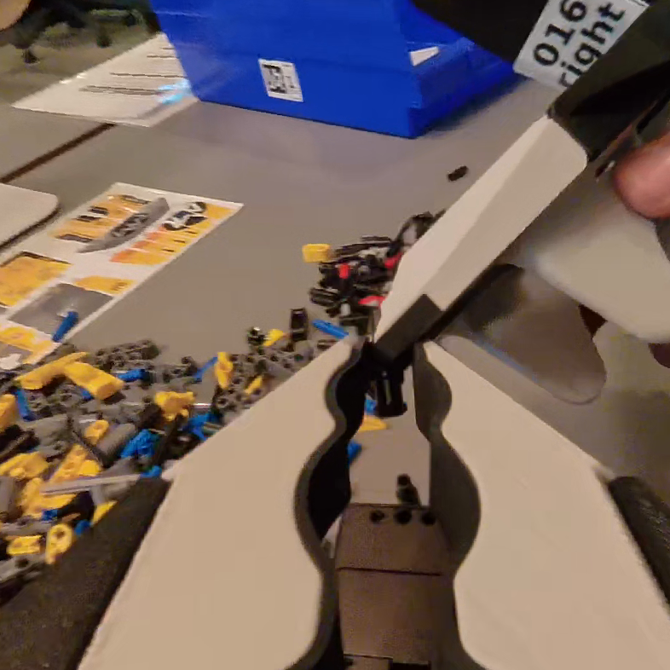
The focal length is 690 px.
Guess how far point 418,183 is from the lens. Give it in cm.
47.7 centimeters.
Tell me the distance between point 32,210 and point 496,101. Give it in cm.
36.7 centimeters.
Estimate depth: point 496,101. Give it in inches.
22.4 inches.
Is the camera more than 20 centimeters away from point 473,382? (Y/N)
N.
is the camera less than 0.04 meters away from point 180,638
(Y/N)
N.
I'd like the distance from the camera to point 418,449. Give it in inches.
11.1 inches.
